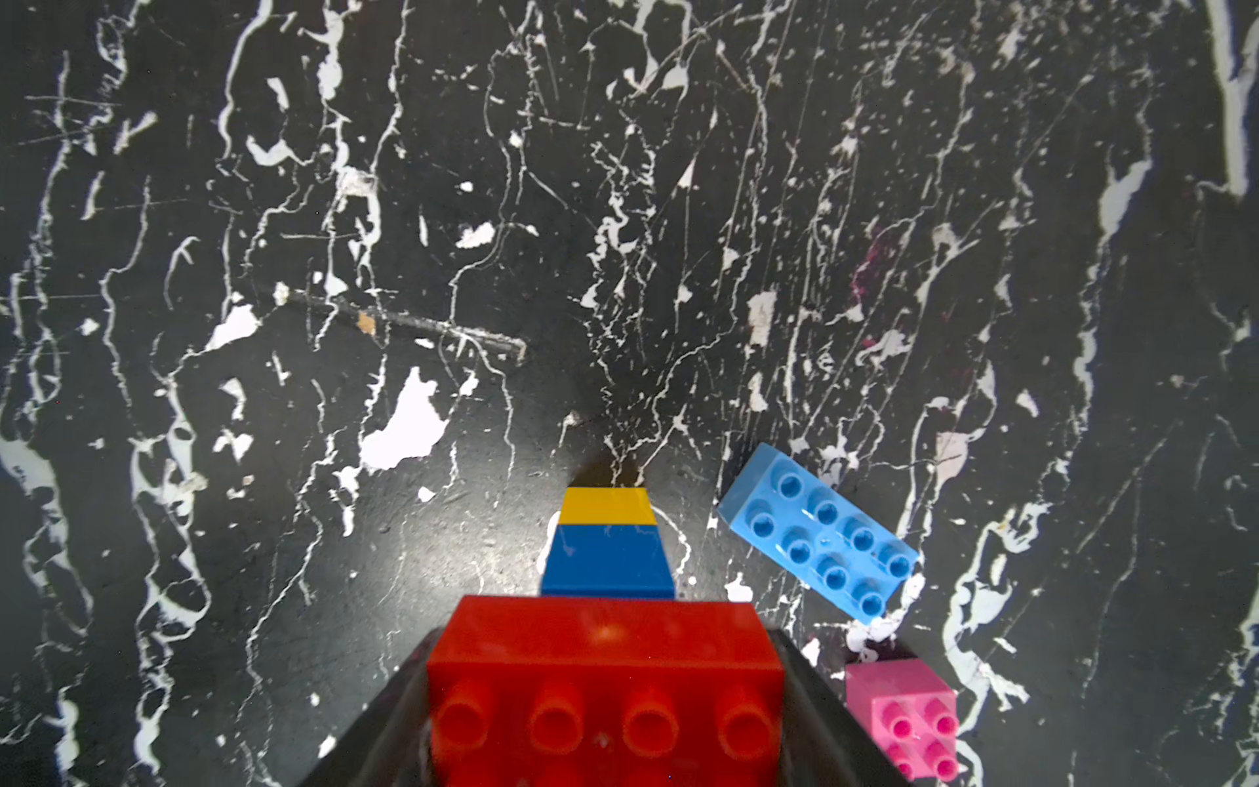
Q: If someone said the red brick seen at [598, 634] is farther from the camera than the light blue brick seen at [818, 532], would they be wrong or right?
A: Wrong.
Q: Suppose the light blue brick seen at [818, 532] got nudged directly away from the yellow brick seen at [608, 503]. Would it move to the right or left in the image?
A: Right.
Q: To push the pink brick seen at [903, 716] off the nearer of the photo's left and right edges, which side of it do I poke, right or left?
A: Left.
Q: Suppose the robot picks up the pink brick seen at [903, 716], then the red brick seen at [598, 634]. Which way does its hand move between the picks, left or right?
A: Left.
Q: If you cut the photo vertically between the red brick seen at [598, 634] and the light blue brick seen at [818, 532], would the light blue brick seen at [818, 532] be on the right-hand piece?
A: Yes.
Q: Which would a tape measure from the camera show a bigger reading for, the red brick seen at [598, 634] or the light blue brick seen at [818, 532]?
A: The light blue brick.
